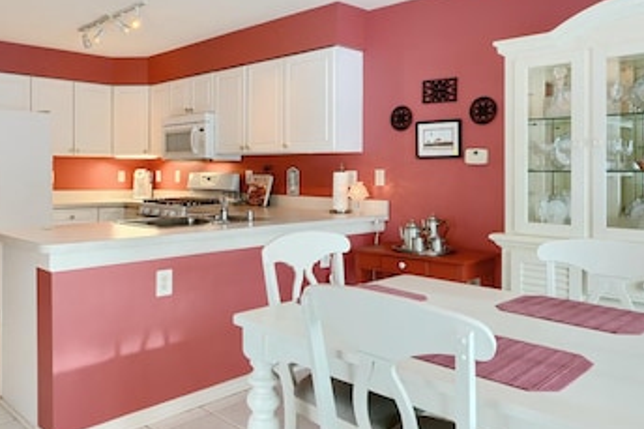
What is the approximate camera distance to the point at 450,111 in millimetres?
3594

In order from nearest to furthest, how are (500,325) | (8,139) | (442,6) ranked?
(500,325), (442,6), (8,139)

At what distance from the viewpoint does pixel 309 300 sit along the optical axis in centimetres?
137

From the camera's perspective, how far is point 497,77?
336 centimetres

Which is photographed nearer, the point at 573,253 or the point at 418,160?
the point at 573,253

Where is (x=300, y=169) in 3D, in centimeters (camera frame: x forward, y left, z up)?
(448, 18, 37)

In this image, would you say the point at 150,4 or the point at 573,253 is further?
the point at 150,4

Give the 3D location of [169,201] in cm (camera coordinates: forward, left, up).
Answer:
(495, 139, 12)

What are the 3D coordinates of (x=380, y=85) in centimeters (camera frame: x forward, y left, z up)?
(392, -40, 91)

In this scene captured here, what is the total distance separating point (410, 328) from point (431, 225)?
2381 millimetres

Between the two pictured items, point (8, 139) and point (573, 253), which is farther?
point (8, 139)

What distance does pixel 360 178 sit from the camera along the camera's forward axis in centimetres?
410

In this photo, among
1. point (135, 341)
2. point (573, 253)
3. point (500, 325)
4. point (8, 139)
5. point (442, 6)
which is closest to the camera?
point (500, 325)

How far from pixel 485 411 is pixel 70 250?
180 centimetres

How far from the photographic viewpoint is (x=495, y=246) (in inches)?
136

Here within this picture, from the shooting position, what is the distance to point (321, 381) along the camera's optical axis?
1438 millimetres

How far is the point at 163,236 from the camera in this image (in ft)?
8.78

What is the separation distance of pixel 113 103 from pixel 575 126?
4211 mm

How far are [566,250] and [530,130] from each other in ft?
3.26

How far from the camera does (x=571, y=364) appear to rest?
148 cm

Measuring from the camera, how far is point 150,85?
5.43m

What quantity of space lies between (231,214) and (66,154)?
84.8 inches

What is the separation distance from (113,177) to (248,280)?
10.6 ft
